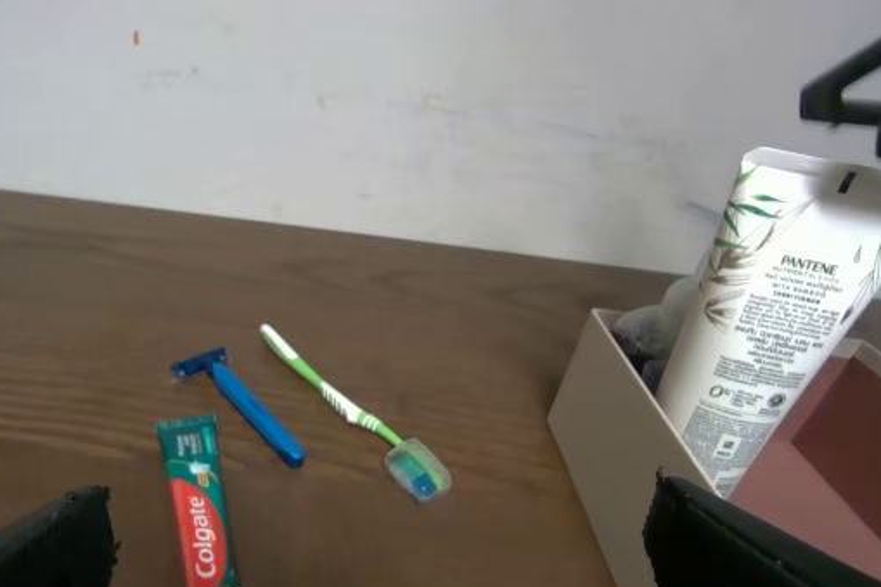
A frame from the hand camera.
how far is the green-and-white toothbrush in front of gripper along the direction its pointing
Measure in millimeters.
179 millimetres.
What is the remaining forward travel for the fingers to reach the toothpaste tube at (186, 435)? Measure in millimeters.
185 millimetres.
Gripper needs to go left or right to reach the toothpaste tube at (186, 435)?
Left.
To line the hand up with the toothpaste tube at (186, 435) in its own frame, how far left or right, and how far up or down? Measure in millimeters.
104 millimetres left and 131 millimetres down.
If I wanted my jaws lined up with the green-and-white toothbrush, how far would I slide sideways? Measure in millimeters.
24 millimetres right.
